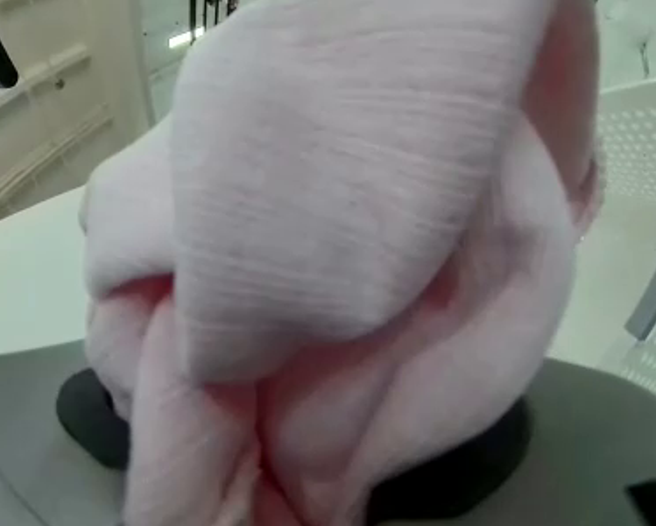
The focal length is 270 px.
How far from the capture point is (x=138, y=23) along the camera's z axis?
2447mm

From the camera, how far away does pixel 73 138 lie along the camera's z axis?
3.54 meters

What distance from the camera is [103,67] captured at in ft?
9.96

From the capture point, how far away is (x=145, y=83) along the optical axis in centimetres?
342.0

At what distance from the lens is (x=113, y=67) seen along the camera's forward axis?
3.06 metres

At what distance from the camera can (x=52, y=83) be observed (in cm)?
241.5

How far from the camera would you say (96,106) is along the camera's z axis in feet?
11.83

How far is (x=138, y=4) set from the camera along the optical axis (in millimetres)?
2188
